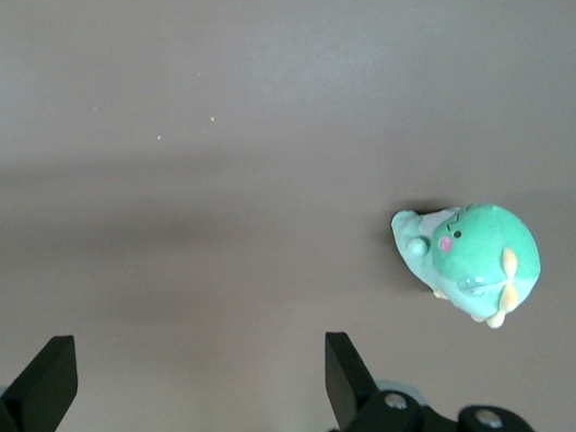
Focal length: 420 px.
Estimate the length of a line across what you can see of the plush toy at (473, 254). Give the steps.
Actual size ~ 18.6 cm
Edges: (403, 211), (531, 289)
Apparent size = sqrt((531 - 403)**2 + (289 - 211)**2) = 150 px
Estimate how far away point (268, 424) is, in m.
0.682
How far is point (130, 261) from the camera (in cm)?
63.9
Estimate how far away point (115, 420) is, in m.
0.697
